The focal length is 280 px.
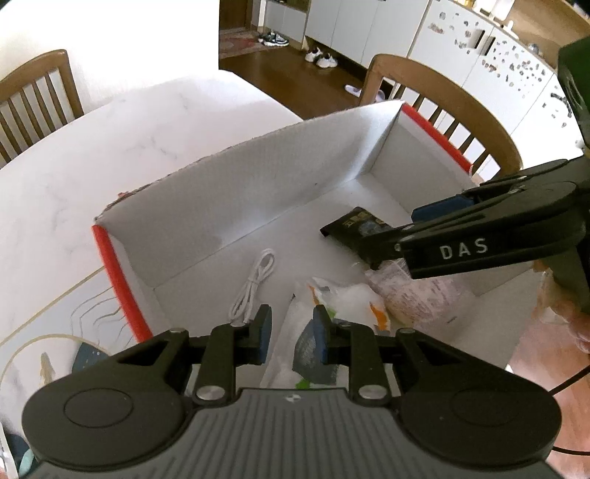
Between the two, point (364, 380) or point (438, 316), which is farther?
point (438, 316)

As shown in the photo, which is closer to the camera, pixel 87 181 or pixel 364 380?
pixel 364 380

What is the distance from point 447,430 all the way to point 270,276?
20.7 cm

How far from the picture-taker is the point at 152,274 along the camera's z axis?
200 millimetres

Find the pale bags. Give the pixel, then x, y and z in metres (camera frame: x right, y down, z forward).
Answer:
(347, 301), at (0.040, 0.040, 0.194)

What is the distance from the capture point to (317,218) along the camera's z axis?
278 mm

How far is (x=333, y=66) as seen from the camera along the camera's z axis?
76.13 inches

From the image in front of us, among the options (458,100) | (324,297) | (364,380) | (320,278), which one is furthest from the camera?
(458,100)

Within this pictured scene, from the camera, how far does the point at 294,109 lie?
1.599m

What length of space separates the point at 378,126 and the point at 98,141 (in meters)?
0.359

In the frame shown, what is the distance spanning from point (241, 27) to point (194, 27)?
203.3cm

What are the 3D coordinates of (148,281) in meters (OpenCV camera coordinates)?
(-0.116, 0.028, 0.202)

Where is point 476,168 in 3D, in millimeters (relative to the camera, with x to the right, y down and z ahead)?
(457, -195, 548)

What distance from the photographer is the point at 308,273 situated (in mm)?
248

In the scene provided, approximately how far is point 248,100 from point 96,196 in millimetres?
252

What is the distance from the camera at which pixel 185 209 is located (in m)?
0.173

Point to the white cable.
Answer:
[254,287]

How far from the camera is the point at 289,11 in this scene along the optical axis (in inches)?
72.18

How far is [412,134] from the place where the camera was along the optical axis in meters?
0.240
